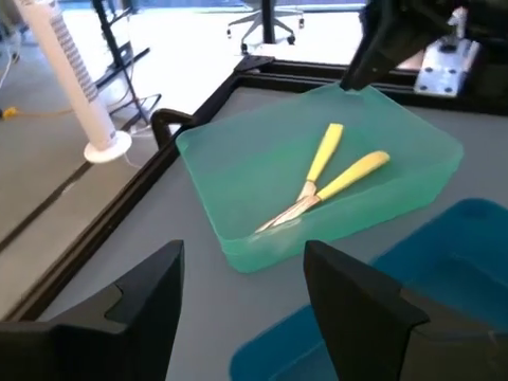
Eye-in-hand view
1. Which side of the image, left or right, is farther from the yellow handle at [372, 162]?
left
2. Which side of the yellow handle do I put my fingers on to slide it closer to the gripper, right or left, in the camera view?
right
